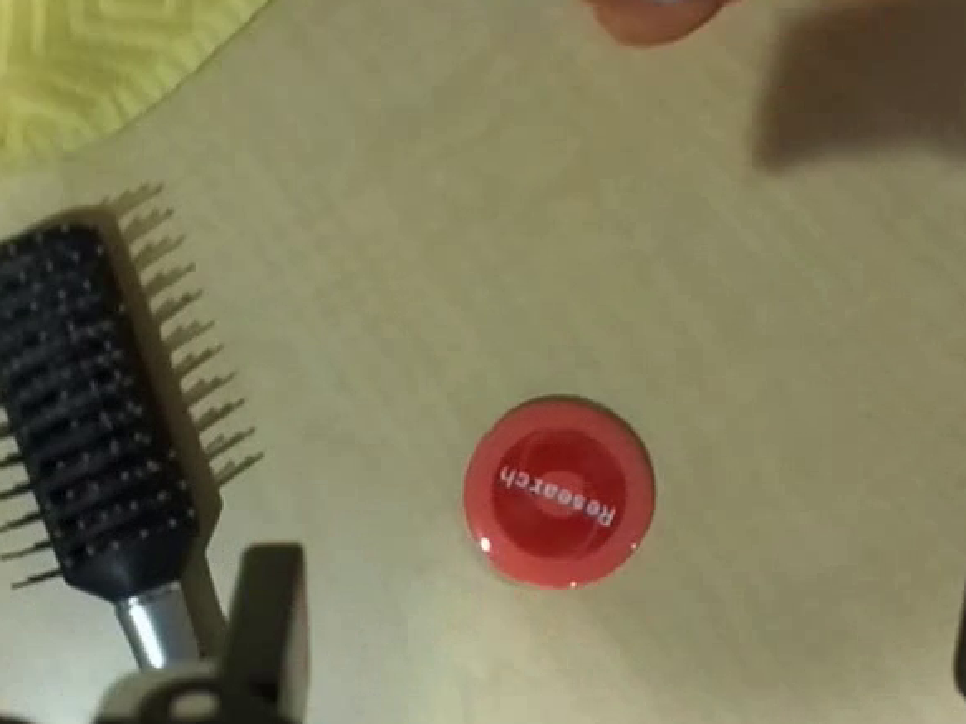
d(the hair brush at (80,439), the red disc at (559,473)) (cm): 14.1
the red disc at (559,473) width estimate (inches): 2.2
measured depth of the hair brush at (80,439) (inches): 14.0
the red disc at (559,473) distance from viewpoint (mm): 357
